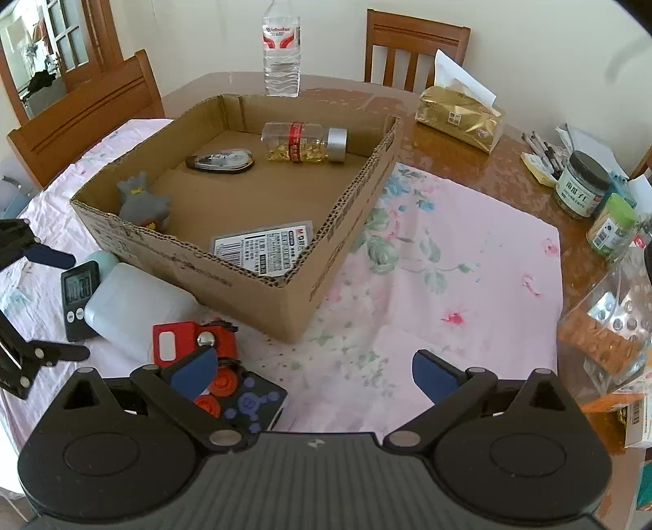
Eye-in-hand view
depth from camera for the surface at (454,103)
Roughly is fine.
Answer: Roughly 36 centimeters
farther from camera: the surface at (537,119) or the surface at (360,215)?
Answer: The surface at (537,119)
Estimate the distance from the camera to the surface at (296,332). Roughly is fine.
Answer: Roughly 20 centimeters
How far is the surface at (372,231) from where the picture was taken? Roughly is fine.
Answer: Roughly 28 centimeters
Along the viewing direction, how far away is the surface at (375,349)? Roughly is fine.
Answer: Roughly 21 centimeters
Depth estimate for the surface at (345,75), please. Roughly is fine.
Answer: Roughly 107 centimeters
